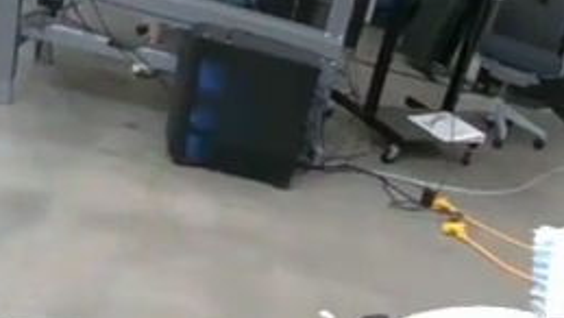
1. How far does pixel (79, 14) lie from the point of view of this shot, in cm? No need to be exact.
301
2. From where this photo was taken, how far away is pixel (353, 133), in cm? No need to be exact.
340
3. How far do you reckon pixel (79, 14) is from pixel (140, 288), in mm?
1483
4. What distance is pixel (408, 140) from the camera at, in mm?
3294
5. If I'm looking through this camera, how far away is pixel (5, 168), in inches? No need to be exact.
93
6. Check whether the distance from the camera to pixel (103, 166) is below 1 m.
No.
